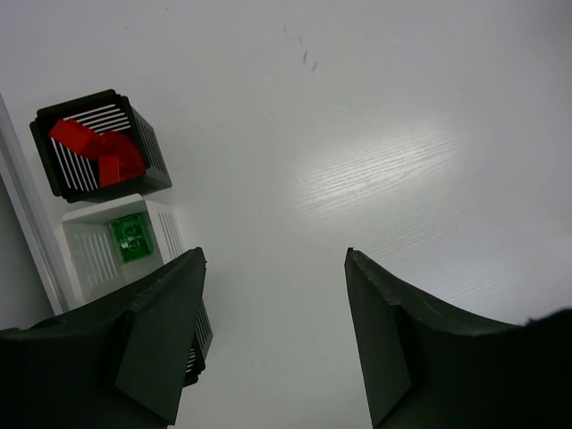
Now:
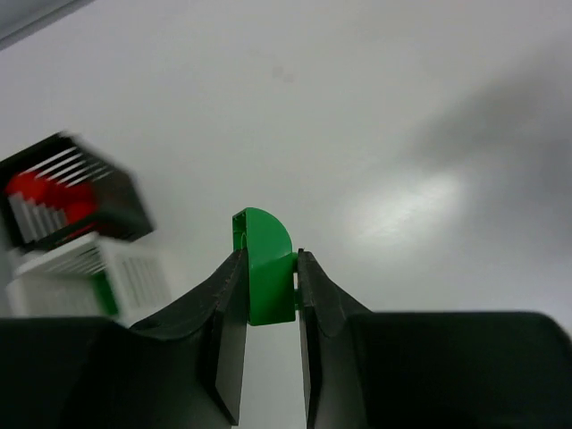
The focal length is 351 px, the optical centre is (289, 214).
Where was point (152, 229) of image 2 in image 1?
[168, 186]
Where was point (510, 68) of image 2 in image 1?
[494, 110]
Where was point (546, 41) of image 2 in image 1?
[525, 94]
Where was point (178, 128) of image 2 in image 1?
[205, 93]
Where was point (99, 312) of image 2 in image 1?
[113, 254]
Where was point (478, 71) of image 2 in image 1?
[471, 105]
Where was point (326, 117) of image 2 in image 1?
[342, 116]
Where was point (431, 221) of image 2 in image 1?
[407, 223]
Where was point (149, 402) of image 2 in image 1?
on the gripper
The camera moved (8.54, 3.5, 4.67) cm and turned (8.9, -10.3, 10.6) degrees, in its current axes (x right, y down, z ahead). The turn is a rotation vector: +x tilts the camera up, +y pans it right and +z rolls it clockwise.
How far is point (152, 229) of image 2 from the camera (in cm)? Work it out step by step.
In image 1: (168, 186)
Lens distortion: small
With the camera's turn undone = (168, 186) rotated by (-8.9, 10.3, -10.6) degrees = (237, 257)
Parallax in x = 237 - 152 = 85 px
Pixels from centre = 237 - 289 = -52 px
Depth = (focal length * move right - pixels from centre * move ahead) / parallax = (351 * 8.54 - (-52) * 4.67) / 85 = (2997.54 - (-242.84)) / 85 = 3240.38 / 85 = 38.1 cm
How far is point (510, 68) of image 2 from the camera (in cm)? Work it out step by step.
In image 1: (494, 110)
Lens distortion: small
With the camera's turn undone = (494, 110) rotated by (-8.9, 10.3, -10.6) degrees = (556, 113)
Parallax in x = 556 - 510 = 46 px
Pixels from centre = 556 - 289 = 267 px
Depth = (focal length * move right - pixels from centre * move ahead) / parallax = (351 * 8.54 - 267 * 4.67) / 46 = (2997.54 - 1246.89) / 46 = 1750.65 / 46 = 38.1 cm
